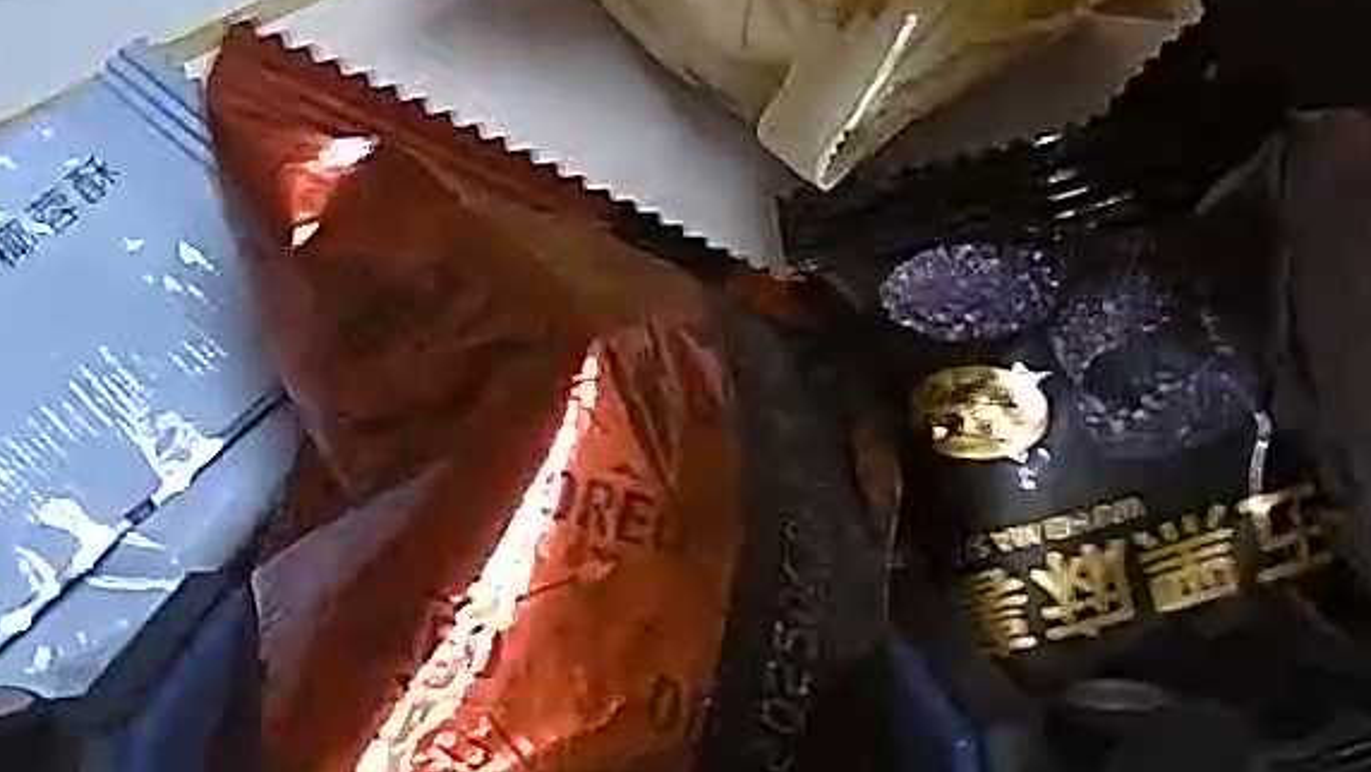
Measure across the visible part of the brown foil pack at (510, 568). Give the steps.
Real span ~ 5.0 cm
Opposite edges: (270, 559), (885, 583)
Span in the image = sqrt((885 - 270)**2 + (583 - 559)**2) = 615 px
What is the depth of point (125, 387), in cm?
17.9
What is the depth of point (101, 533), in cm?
17.0
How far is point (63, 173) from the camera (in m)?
0.193
